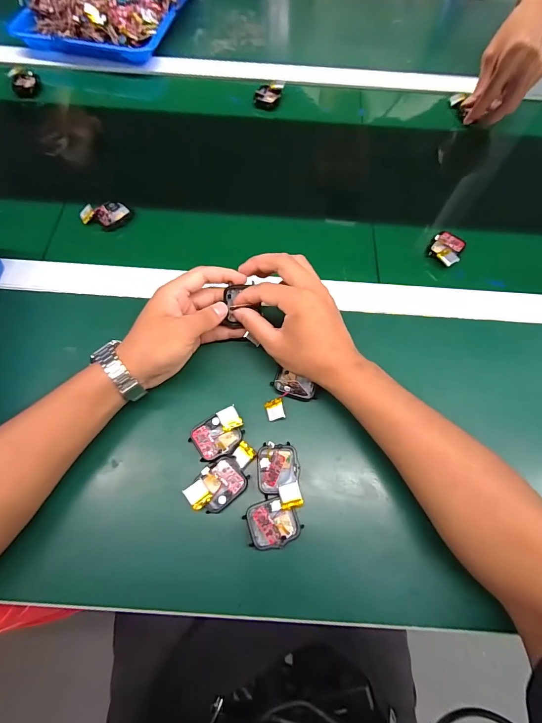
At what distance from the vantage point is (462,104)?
1.724 ft

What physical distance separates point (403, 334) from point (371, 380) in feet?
0.40

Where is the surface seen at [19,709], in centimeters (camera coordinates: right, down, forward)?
(-58.2, 80.5, 77.9)

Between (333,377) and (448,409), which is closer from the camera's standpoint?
(333,377)

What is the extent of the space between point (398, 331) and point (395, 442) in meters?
0.15

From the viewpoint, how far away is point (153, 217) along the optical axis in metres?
0.46

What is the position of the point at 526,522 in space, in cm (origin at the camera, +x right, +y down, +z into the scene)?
(18.1, 11.4, 23.9)

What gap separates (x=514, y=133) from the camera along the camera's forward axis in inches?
24.23

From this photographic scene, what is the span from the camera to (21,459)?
0.866 feet

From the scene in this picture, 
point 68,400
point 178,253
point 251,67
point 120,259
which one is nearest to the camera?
point 68,400

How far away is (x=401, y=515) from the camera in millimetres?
310

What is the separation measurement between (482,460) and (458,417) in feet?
0.33

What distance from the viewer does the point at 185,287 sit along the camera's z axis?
1.036ft

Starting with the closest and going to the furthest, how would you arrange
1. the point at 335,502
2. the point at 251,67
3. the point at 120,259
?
1. the point at 335,502
2. the point at 120,259
3. the point at 251,67

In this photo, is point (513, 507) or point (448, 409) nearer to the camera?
point (513, 507)

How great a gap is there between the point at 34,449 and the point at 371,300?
36.0 cm

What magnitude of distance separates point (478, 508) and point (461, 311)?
0.23m

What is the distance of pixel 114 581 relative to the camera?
0.29m

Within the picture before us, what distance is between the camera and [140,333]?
30.0 centimetres

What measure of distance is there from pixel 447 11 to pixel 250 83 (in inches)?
22.84

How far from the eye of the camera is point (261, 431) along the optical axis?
0.34m

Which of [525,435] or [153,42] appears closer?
[525,435]

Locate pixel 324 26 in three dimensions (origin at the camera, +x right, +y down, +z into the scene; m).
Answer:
(0.132, -0.824, 0.830)
